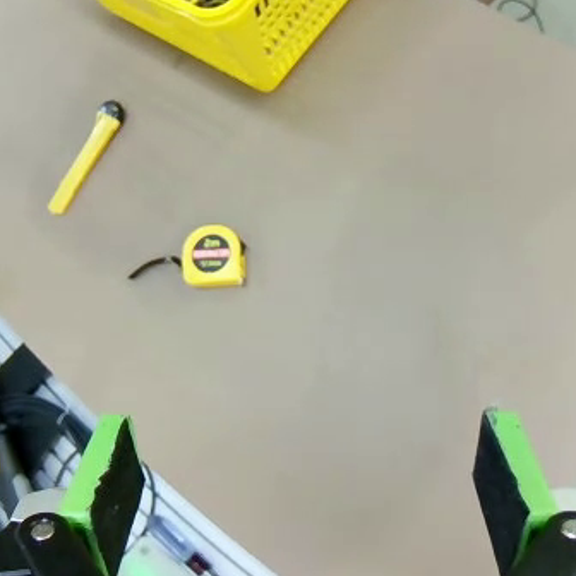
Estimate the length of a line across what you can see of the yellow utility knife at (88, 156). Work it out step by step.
Real span ≈ 14.1 cm
Edge pixels: (59, 213), (117, 102)
Apparent span = √((117 - 59)² + (213 - 102)²) = 125 px
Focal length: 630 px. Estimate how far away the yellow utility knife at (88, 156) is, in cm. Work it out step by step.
Depth = focal length × real span / apparent span = 630 × 14.1 / 125 = 71.1 cm
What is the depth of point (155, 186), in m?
0.653
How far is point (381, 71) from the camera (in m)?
0.639
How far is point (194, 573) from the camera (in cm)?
64.2
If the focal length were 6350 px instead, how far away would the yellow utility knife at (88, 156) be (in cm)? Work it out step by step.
Depth = focal length × real span / apparent span = 6350 × 14.1 / 125 = 716.3 cm
